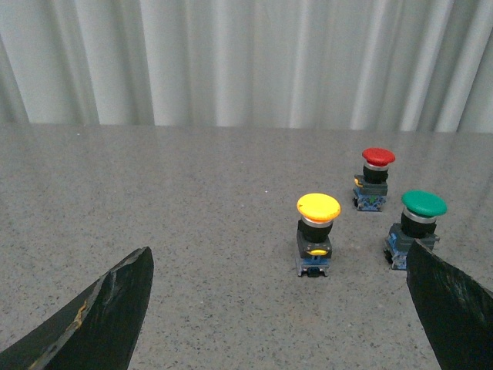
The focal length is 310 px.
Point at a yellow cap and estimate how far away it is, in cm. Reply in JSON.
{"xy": [319, 207], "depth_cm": 27.4}
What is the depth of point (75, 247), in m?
0.33
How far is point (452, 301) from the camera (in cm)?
7.9
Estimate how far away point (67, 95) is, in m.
0.71
